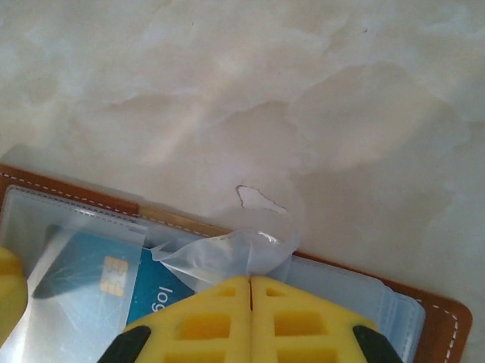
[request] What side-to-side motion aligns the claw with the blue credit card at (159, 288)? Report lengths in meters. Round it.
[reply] To line the gripper up with the blue credit card at (159, 288), it needs to move 0.03 meters to the left.
